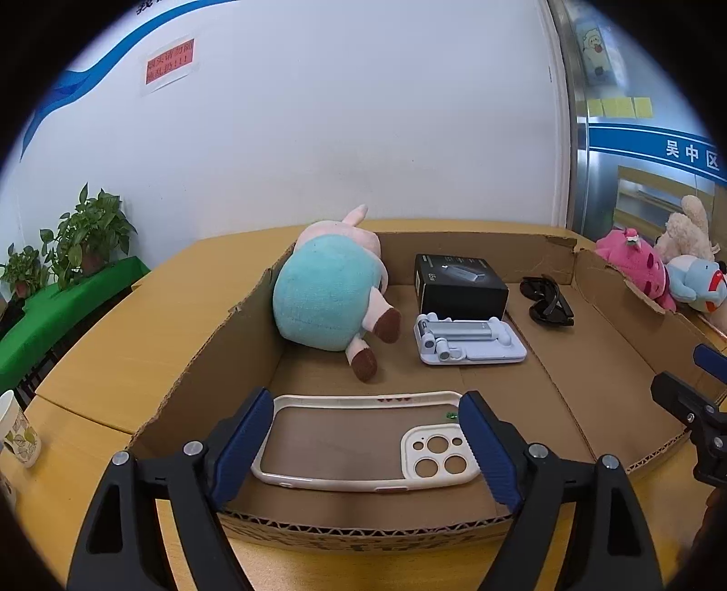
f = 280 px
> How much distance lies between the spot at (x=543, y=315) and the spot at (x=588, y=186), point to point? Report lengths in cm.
89.3
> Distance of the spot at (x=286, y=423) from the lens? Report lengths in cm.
18.8
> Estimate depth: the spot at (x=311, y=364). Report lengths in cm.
24.8
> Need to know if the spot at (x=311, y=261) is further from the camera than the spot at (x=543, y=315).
No.
